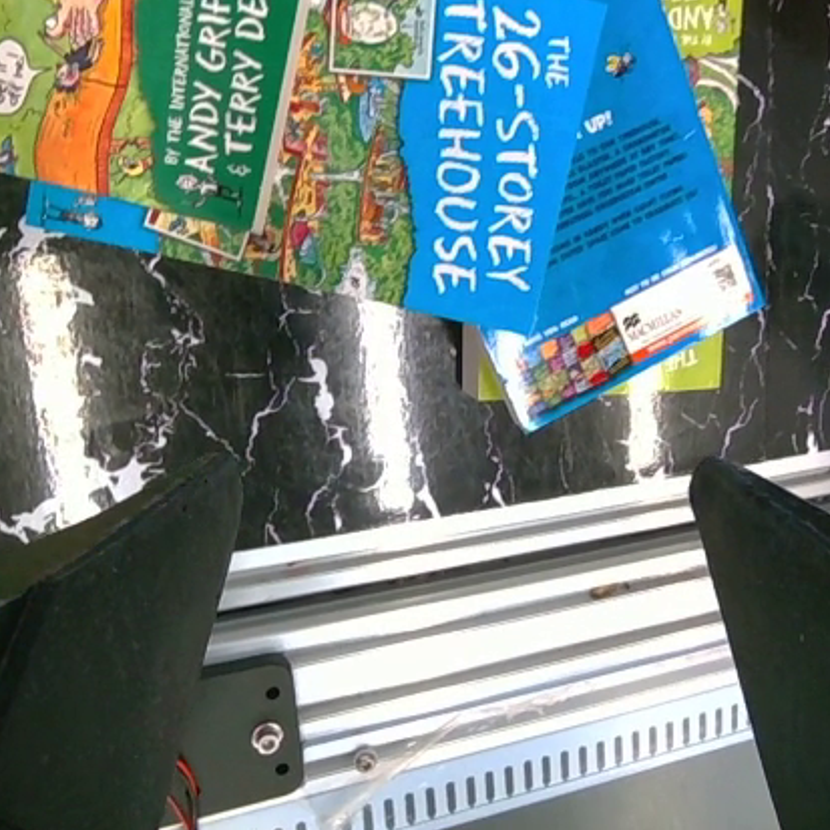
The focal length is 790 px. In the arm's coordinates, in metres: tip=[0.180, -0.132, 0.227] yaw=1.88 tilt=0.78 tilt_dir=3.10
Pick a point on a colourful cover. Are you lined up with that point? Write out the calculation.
Colourful cover: at (433, 115)
Spot straight below the gripper: (321, 341)
Offset right in the image ~ 0.036 m
Offset up in the image ~ 0.092 m
Image right, in the arm's axes = (cos(yaw), sin(yaw)) = (cos(1.88), sin(1.88)) = (-0.304, 0.953)
Image up, in the arm's axes = (-sin(yaw), cos(yaw)) = (-0.953, -0.304)
Move = offset right * image right + offset up * image up = 0.036 * (-0.304, 0.953) + 0.092 * (-0.953, -0.304) = (-0.099, 0.006) m
Goal = tip + move = (0.180, -0.132) + (-0.099, 0.006) = (0.081, -0.126) m
Length of the move = sqrt((-0.099)**2 + 0.006**2) = 0.099 m
Lined up (within 0.02 m)? 0.099 >= 0.02, so no
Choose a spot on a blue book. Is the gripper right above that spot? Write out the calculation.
Blue book: at (652, 272)
Spot straight below the gripper: (321, 341)
Offset right in the image ~ 0.140 m
Offset up in the image ~ 0.033 m
Image right, in the arm's axes = (cos(yaw), sin(yaw)) = (cos(1.88), sin(1.88)) = (-0.304, 0.953)
Image up, in the arm's axes = (-sin(yaw), cos(yaw)) = (-0.953, -0.304)
Move = offset right * image right + offset up * image up = 0.140 * (-0.304, 0.953) + 0.033 * (-0.953, -0.304) = (-0.074, 0.123) m
Goal = tip + move = (0.180, -0.132) + (-0.074, 0.123) = (0.106, -0.009) m
Length of the move = sqrt((-0.074)**2 + 0.123**2) = 0.144 m
Lined up (within 0.02 m)? 0.144 >= 0.02, so no
